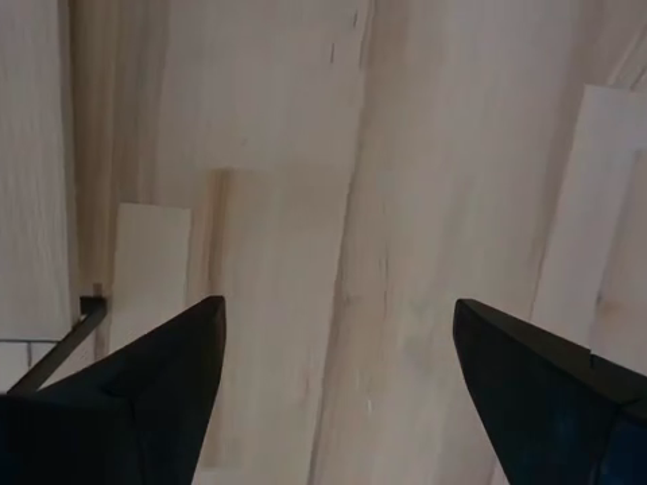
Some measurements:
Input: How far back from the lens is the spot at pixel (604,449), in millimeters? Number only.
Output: 64
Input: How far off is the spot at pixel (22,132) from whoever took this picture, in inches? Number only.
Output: 7.6
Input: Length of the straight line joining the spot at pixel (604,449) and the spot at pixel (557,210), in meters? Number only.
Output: 0.258
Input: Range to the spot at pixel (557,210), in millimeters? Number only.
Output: 290
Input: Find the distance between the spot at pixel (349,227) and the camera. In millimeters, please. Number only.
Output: 272
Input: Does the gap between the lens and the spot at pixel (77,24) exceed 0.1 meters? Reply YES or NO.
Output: YES
